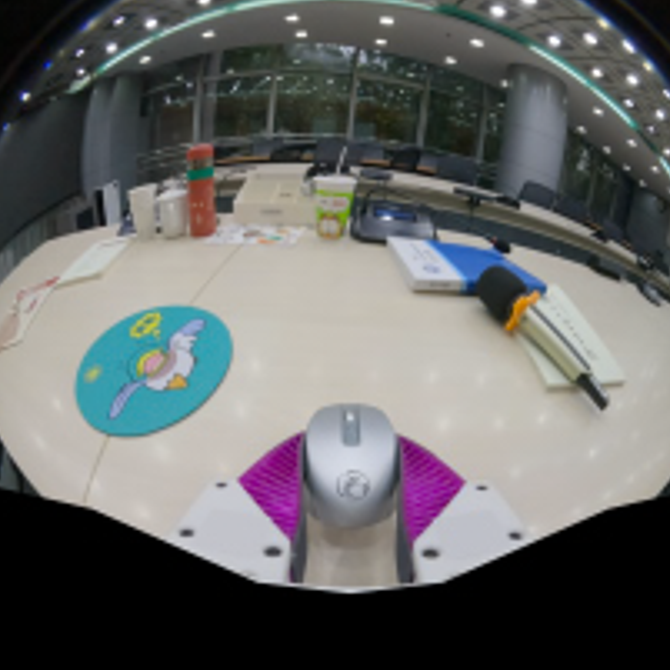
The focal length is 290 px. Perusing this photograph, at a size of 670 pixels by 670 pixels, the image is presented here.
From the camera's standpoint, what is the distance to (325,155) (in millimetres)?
2519

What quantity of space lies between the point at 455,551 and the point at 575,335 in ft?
1.570

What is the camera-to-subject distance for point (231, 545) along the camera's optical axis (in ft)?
0.214

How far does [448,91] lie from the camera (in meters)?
3.582

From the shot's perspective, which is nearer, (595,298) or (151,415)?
(151,415)

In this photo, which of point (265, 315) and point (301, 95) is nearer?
point (265, 315)

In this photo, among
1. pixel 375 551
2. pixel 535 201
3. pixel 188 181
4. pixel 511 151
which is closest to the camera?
pixel 375 551

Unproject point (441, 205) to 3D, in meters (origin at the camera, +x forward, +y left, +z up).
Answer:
(1.576, -0.646, 0.797)

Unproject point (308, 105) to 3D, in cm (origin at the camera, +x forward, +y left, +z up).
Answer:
(380.1, 52.1, 391.3)

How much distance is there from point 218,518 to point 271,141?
15.814 ft

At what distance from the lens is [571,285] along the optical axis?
23.05 inches

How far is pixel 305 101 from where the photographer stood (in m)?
3.757

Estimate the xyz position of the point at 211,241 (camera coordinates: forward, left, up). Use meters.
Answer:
(0.592, 0.280, 0.208)

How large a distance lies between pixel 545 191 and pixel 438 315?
3539 millimetres

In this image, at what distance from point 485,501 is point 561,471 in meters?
0.212

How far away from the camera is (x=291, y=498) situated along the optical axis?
9.5 cm

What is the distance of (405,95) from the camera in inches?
146.23

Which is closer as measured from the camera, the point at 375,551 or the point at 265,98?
the point at 375,551

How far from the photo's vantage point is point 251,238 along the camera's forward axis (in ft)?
1.983

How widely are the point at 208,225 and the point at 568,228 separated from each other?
91.93 inches

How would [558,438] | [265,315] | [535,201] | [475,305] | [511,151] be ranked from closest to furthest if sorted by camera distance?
[558,438], [265,315], [475,305], [535,201], [511,151]

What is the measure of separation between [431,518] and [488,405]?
0.749ft

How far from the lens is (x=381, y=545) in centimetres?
16.2
